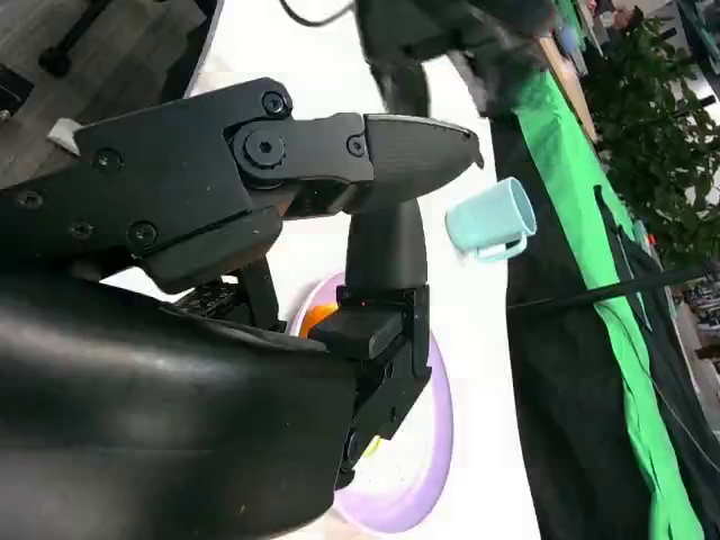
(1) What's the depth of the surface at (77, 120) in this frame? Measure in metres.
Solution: 0.804 metres.
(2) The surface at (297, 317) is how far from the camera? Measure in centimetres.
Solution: 27.4 centimetres.
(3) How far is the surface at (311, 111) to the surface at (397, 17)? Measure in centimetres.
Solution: 21.0 centimetres.
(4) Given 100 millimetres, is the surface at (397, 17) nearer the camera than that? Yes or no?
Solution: No.
